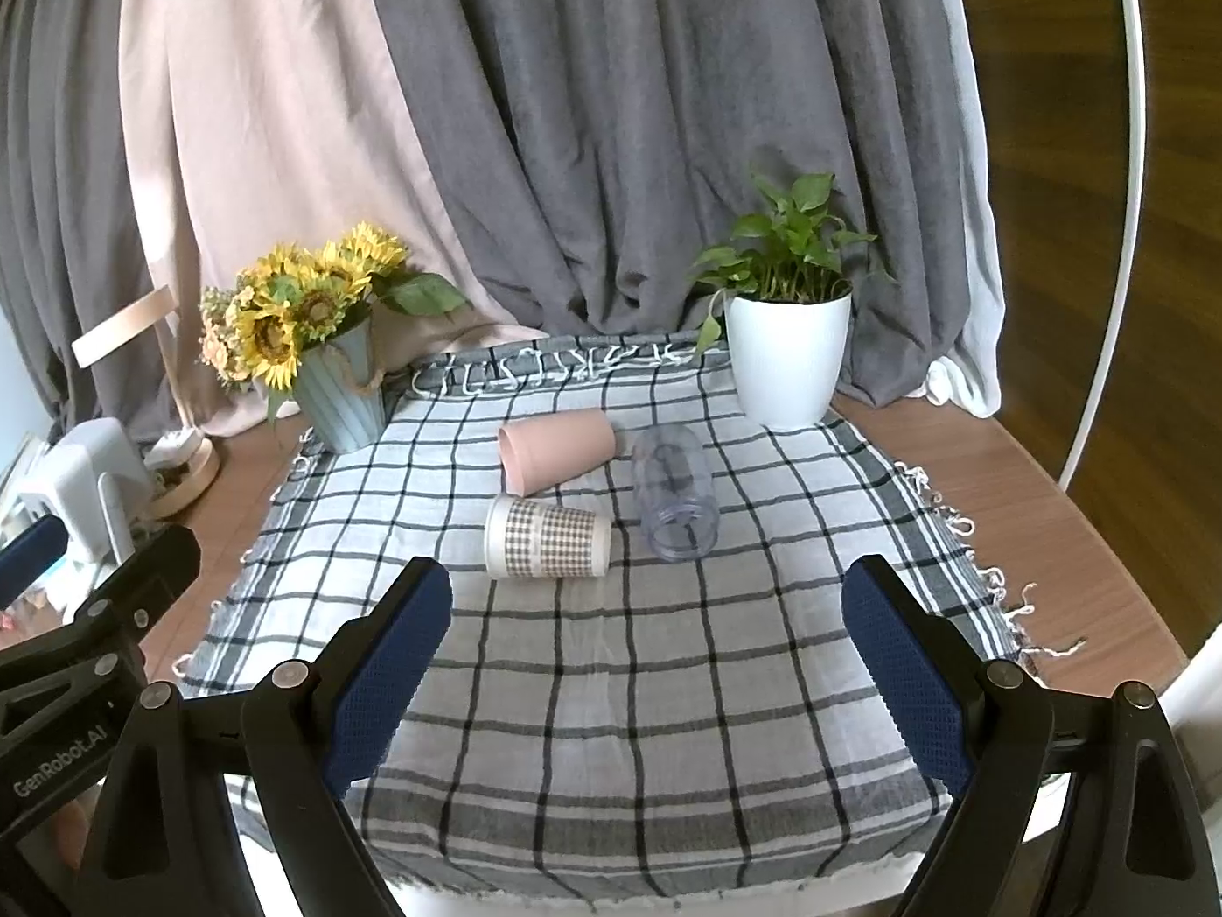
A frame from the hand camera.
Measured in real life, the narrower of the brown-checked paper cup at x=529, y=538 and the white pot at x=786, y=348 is the brown-checked paper cup.
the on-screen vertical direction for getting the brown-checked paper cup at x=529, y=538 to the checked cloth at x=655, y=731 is down
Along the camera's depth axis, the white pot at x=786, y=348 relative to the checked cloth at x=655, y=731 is farther.
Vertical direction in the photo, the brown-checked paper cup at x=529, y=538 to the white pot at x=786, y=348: up.
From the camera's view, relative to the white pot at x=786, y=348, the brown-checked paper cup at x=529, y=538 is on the left.
